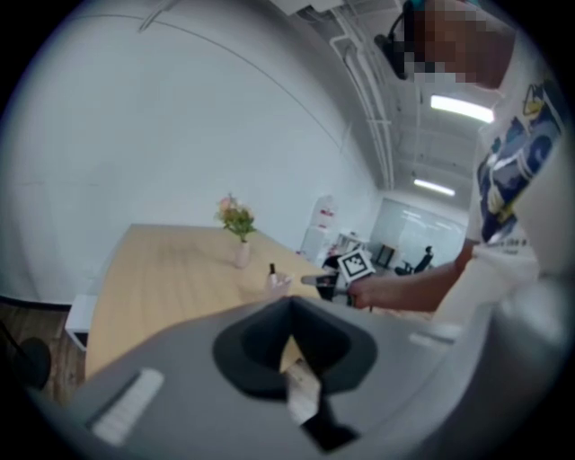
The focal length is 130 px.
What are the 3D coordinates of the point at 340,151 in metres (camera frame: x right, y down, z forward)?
(0.844, -1.301, 1.982)

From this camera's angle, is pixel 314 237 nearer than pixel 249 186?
No

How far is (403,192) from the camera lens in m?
4.049

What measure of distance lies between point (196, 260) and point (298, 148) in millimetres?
1428

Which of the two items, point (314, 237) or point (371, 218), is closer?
point (314, 237)

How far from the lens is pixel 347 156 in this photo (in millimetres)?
2208

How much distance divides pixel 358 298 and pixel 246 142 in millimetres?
1209

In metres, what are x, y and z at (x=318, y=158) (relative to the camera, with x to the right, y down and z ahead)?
(0.391, -0.947, 1.653)

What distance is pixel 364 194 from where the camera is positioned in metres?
3.510

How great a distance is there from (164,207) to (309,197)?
5.122 feet

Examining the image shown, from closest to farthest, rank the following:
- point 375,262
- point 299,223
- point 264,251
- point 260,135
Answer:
point 264,251
point 260,135
point 299,223
point 375,262

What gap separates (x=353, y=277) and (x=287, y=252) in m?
0.657

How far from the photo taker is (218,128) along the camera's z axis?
0.761m

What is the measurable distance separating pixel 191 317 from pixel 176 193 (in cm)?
81.4

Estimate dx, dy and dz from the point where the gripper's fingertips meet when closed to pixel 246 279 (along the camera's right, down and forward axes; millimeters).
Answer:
(-180, 150, 409)

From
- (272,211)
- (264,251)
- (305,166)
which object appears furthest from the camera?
(305,166)

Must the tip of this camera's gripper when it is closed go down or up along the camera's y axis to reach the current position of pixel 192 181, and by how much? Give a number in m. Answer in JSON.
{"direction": "up", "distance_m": 0.387}

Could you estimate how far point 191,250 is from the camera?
58.3 cm

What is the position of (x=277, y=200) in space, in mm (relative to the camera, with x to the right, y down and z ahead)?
(-124, -306, 1399)

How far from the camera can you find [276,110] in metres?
1.002

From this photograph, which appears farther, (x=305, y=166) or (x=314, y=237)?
(x=314, y=237)

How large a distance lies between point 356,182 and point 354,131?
1.111 meters

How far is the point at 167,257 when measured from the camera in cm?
45.8

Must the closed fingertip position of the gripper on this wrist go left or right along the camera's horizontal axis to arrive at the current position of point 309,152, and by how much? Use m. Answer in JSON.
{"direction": "right", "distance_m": 0.239}

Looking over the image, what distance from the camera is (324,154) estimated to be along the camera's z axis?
5.634 feet

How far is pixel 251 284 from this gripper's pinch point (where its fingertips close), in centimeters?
45.3

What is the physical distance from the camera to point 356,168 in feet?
8.590
